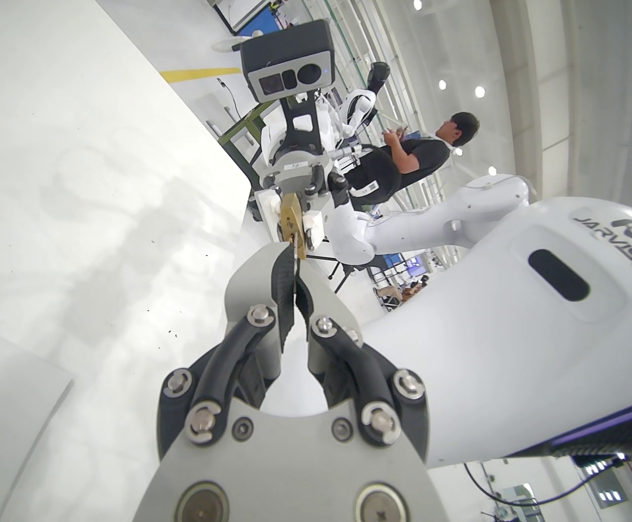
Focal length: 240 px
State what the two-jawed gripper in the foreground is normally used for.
It is normally used for grasping and holding objects.

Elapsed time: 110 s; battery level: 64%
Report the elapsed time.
110 s

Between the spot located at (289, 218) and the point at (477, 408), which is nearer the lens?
The spot located at (289, 218).

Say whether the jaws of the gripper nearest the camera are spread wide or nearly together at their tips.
The tips of the nearest gripper's jaws are nearly together.

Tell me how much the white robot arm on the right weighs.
I can't tell the arm's weight from a photo.

